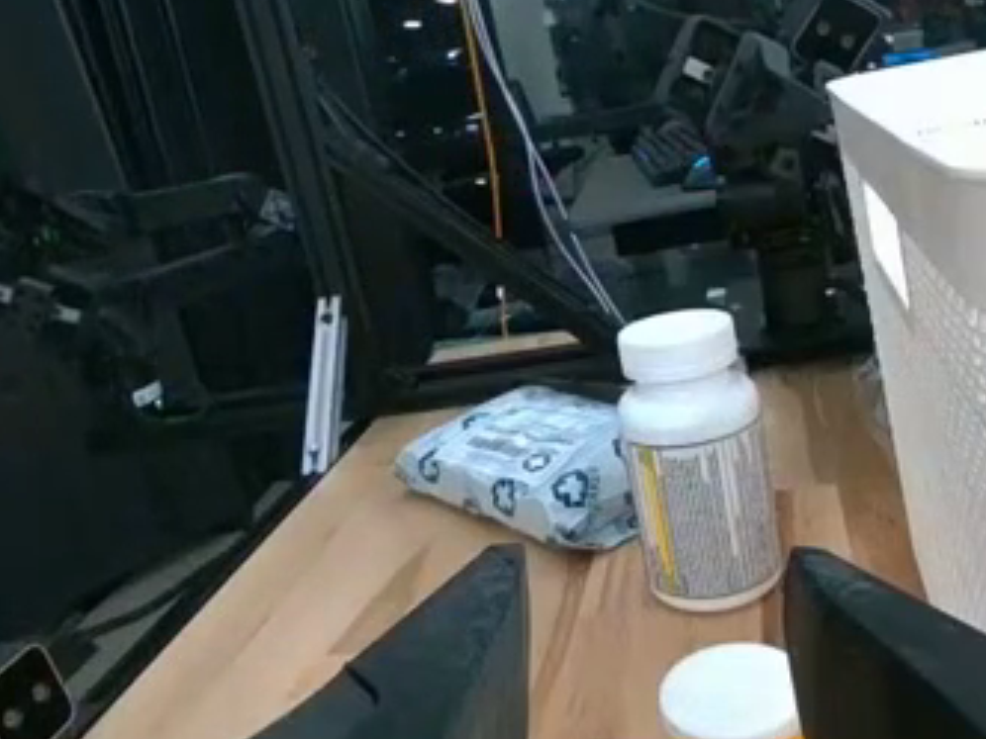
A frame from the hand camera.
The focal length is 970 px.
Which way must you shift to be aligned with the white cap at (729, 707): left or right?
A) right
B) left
A
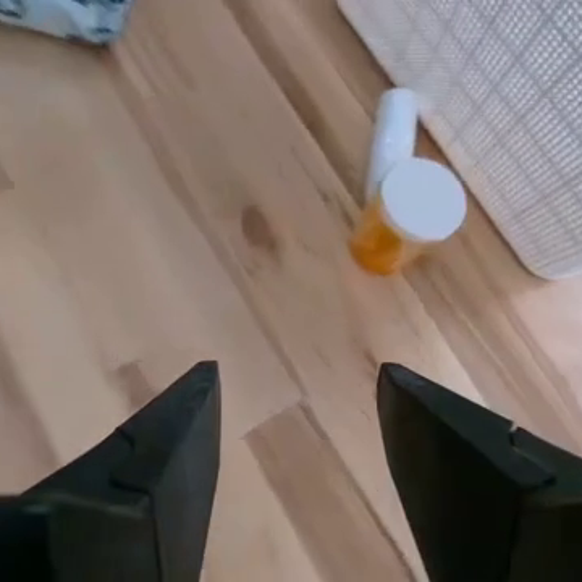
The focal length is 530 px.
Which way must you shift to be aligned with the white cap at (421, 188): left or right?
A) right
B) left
A
